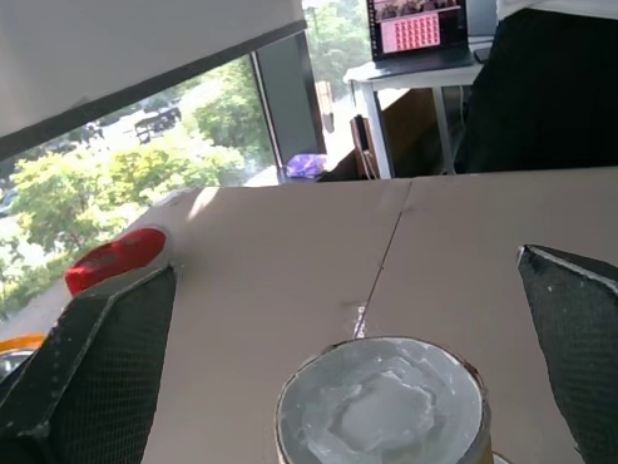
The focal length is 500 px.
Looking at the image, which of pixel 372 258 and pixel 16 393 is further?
pixel 372 258

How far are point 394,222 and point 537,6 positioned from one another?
0.398 meters

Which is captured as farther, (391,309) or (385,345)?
(391,309)

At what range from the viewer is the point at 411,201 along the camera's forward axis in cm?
60.3

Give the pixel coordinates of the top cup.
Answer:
[380,418]

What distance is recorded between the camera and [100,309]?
7.1 cm

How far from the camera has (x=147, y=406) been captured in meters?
0.079

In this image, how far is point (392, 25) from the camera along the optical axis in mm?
1425

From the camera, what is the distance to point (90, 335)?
0.216 ft

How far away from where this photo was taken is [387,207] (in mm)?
599

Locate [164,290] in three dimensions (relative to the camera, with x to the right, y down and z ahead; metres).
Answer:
(-0.027, 0.011, 0.093)

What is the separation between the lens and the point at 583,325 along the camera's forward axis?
0.080m

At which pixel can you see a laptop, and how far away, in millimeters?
(415, 20), 1404 millimeters

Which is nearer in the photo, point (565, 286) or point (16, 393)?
point (16, 393)

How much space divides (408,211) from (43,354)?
539 mm

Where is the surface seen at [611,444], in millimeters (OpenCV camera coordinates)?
(46, 32, 73)

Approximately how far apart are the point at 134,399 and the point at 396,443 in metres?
0.071

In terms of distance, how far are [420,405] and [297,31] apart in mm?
1537

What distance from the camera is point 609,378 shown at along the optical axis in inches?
2.88
